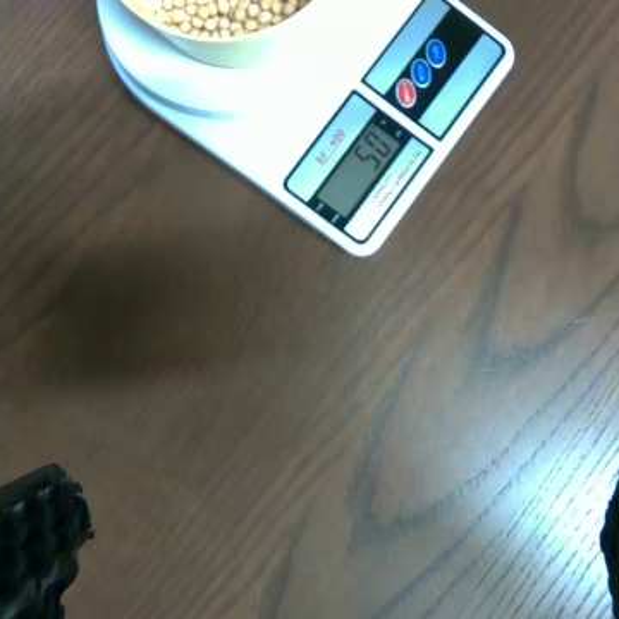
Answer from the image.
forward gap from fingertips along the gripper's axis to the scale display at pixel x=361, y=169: 9.4 in
